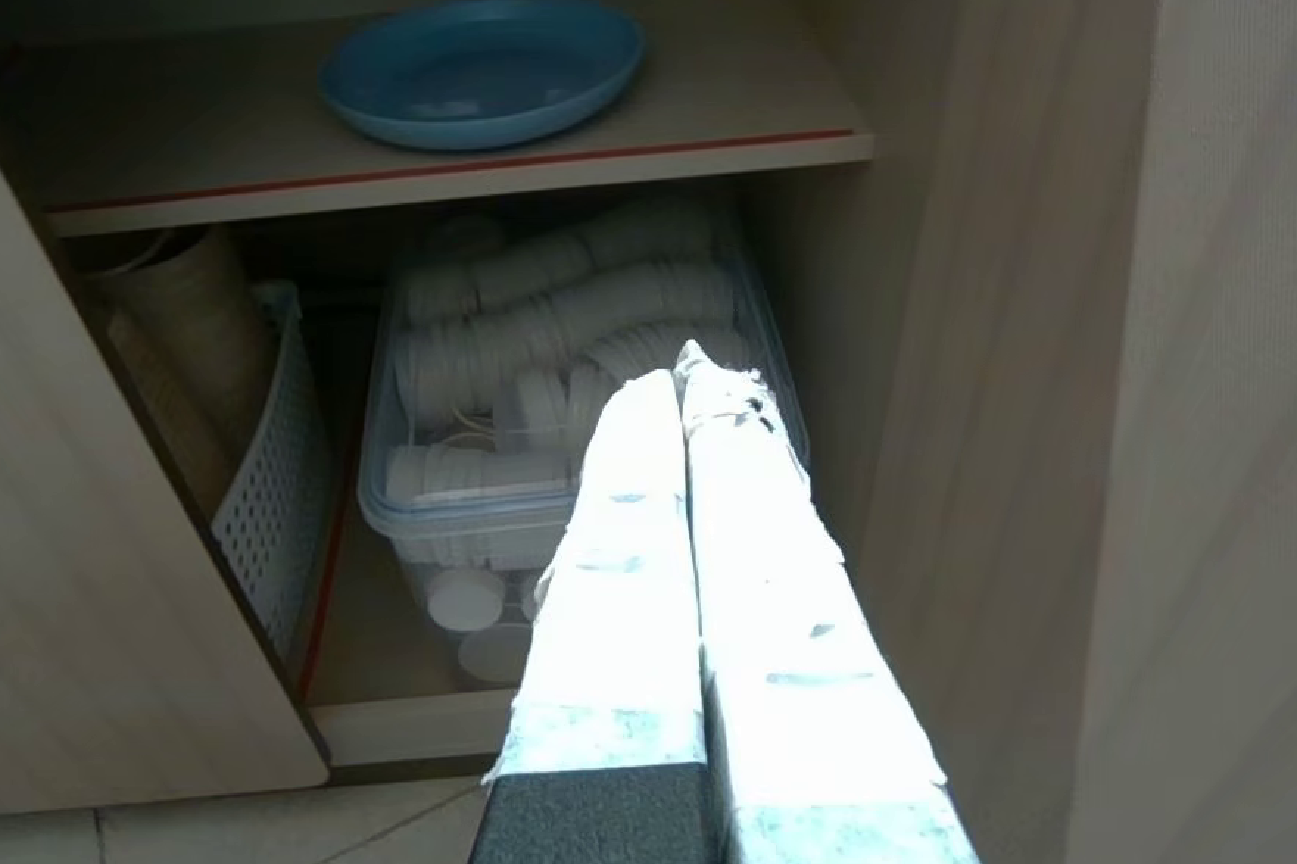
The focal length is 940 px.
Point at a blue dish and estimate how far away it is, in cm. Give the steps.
Pixel: (477, 72)
Edges: (322, 91), (642, 56)
Apparent size = sqrt((642 - 322)^2 + (91 - 56)^2) = 322 px
Actual size ≈ 19.2 cm
Depth = focal length * actual size / apparent size = 940 * 19.2 / 322 = 56.0 cm
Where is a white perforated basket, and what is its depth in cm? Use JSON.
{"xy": [268, 521], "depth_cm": 73.3}
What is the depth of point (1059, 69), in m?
0.32
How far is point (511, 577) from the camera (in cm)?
68.5
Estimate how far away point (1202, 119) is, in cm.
25.6
